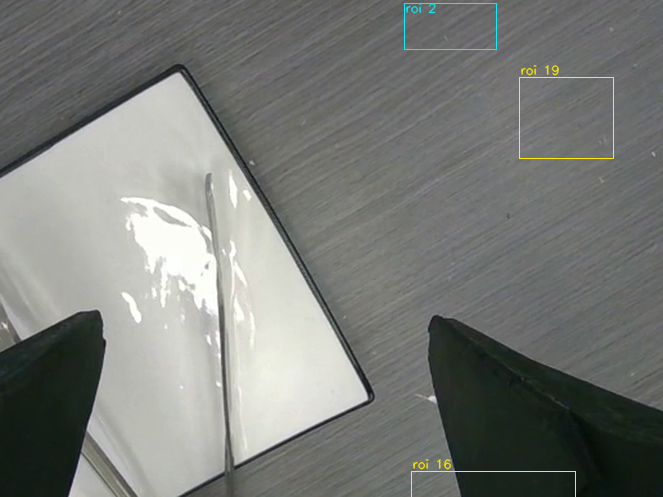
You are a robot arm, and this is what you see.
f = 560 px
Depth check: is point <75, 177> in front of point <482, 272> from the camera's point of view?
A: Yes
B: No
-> A
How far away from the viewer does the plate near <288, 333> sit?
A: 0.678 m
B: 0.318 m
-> B
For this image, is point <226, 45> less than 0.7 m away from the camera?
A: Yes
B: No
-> A
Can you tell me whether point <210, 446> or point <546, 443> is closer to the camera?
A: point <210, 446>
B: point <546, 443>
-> B
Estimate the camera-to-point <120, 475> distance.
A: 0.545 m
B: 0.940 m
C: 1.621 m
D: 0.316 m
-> D
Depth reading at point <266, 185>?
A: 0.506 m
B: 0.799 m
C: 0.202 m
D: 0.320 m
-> D
